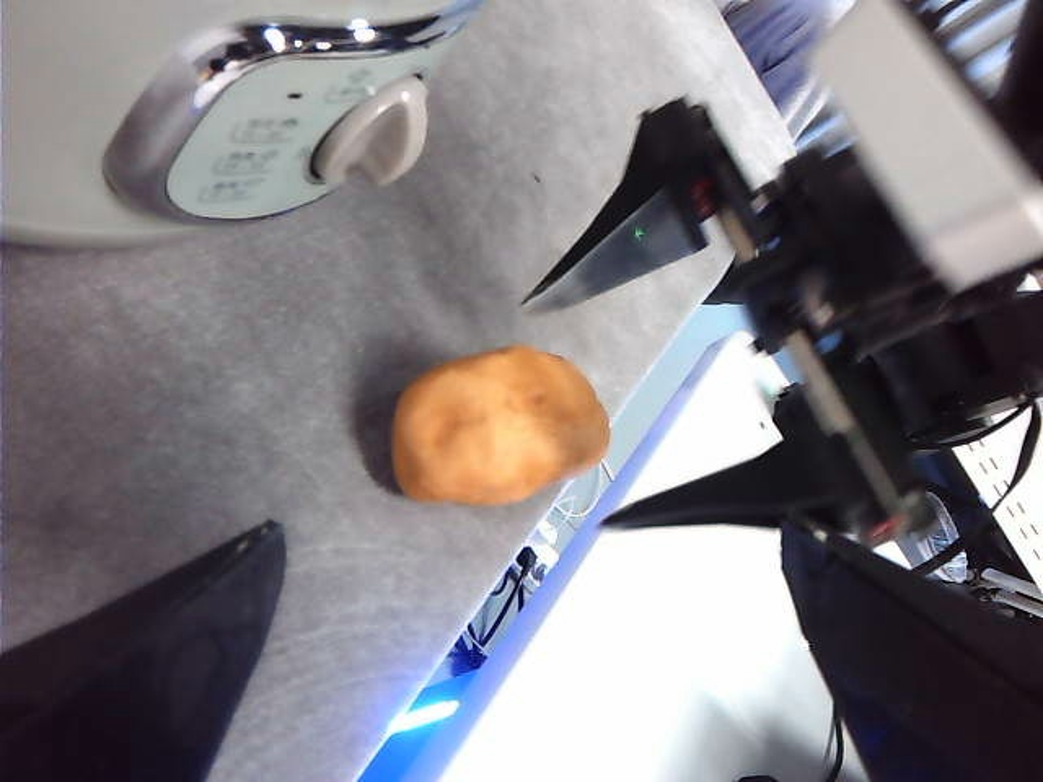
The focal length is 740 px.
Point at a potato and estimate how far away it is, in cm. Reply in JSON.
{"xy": [497, 424], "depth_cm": 26.0}
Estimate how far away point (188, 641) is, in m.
0.10
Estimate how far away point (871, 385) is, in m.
0.24
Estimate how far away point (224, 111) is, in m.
0.16
